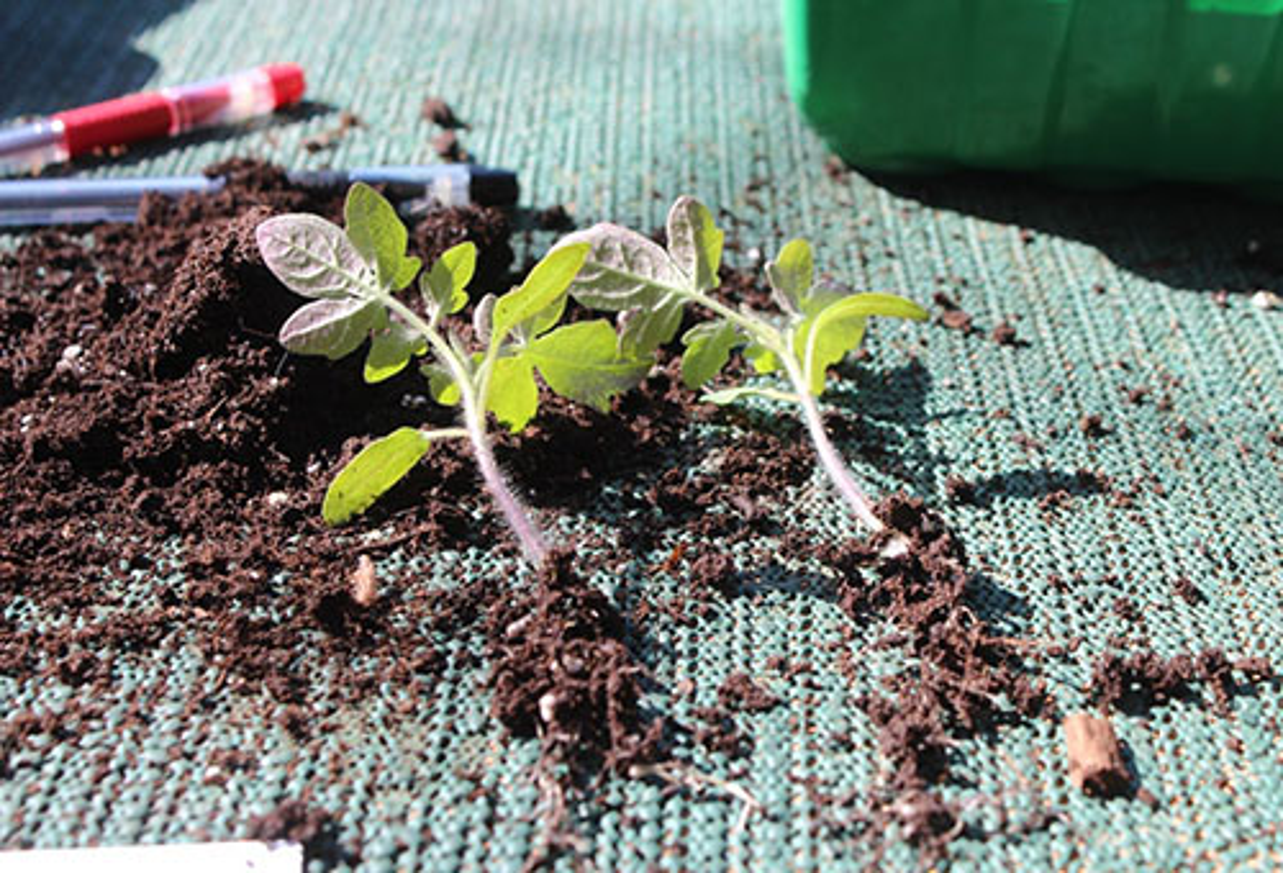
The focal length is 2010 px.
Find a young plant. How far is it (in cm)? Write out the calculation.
Position in the image: (447, 365)
Edges: (257, 237), (606, 406)
Apparent span = sqrt((606 - 257)^2 + (406 - 237)^2) = 388 px
True span ≈ 5.8 cm
Depth = focal length * true span / apparent span = 2010 * 5.8 / 388 = 30.0 cm
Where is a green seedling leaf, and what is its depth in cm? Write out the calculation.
Position in the image: (842, 332)
Edges: (799, 358), (904, 299)
Apparent span = sqrt((904 - 799)^2 + (358 - 299)^2) = 120 px
True span ≈ 1.9 cm
Depth = focal length * true span / apparent span = 2010 * 1.9 / 120 = 31.8 cm
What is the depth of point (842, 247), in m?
0.376
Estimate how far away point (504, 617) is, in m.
0.282
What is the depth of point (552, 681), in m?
0.270
